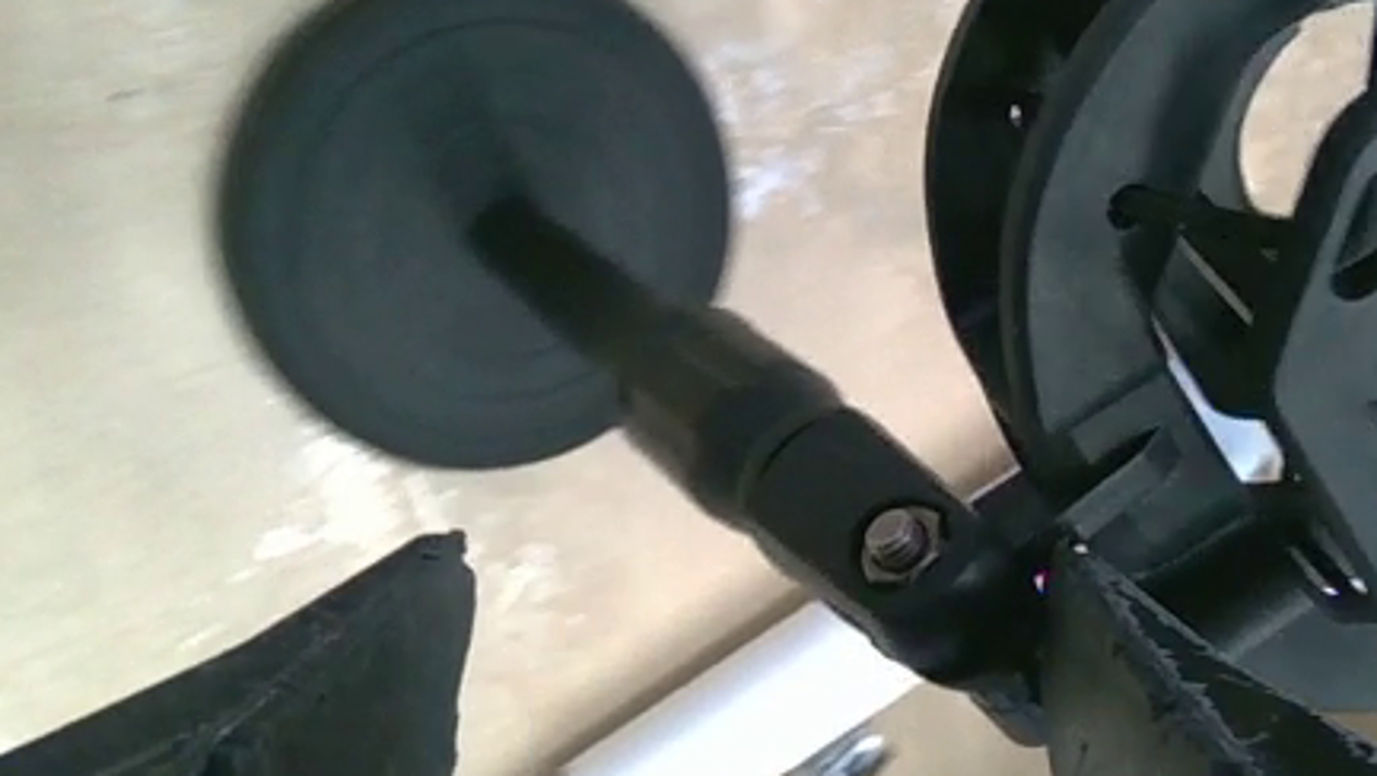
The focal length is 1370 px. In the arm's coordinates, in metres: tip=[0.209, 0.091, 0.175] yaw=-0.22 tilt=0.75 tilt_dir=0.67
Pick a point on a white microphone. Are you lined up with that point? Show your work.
White microphone: pixel (685, 764)
Where the gripper would land if lowered vertically: (391, 275)
Error right in the picture: about 0.061 m
Error up in the picture: about -0.130 m
Picture right, in the arm's axes = (cos(yaw), sin(yaw)) = (cos(-0.22), sin(-0.22)) = (0.976, -0.218)
Picture up, in the arm's axes = (-sin(yaw), cos(yaw)) = (0.218, 0.976)
Move = error right * picture right + error up * picture up = 0.061 * (0.976, -0.218) + (-0.130) * (0.218, 0.976) = (0.031, -0.140) m
Target = tip + move = (0.209, 0.091) + (0.031, -0.140) = (0.240, -0.049) m
Length of the move = sqrt(0.031^2 + (-0.140)^2) = 0.143 m
Lined up (within 0.02 m)? 0.143 >= 0.02, so no
